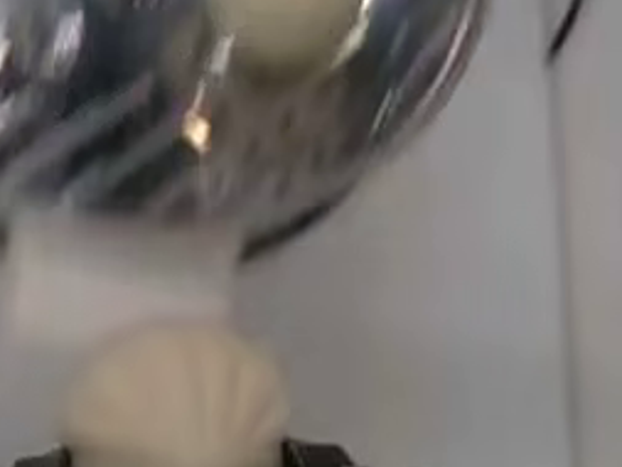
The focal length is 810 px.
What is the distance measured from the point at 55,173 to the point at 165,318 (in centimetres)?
9.2

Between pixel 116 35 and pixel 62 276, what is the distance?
0.458ft

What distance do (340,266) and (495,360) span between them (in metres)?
0.122

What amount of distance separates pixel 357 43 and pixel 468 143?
23.9 centimetres

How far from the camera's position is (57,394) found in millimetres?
459

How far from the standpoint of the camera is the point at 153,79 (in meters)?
0.372

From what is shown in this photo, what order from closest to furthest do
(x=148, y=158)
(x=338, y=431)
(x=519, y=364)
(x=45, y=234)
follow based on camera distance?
(x=45, y=234) → (x=148, y=158) → (x=338, y=431) → (x=519, y=364)

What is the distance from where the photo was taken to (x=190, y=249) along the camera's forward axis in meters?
0.301

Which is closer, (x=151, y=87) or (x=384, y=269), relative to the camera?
(x=151, y=87)

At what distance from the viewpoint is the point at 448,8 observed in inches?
14.77

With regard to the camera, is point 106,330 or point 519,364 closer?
point 106,330

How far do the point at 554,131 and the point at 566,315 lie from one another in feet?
0.452

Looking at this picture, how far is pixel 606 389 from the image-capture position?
1.945ft

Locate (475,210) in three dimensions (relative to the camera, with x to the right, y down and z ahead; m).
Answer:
(0.110, -0.015, 0.605)

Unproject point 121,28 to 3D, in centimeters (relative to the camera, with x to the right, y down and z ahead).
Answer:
(-8.9, -9.6, 37.4)

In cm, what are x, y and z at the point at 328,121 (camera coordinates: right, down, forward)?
(0.6, -5.1, 38.9)

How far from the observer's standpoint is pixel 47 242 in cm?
28.2

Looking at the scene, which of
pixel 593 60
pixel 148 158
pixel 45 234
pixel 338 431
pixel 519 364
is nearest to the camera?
pixel 45 234

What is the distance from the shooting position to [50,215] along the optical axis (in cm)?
28.4

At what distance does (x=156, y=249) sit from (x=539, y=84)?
0.436 meters

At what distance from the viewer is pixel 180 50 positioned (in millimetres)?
381

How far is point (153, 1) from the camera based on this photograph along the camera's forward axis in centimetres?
38.4

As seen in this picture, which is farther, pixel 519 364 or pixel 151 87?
pixel 519 364
